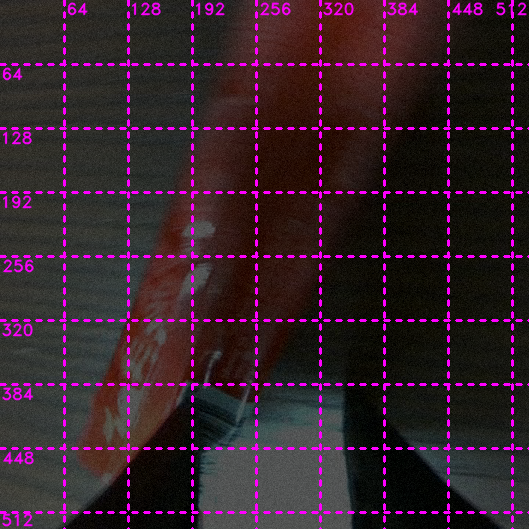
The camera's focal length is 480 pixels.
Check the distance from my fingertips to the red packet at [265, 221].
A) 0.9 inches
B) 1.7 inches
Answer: B)
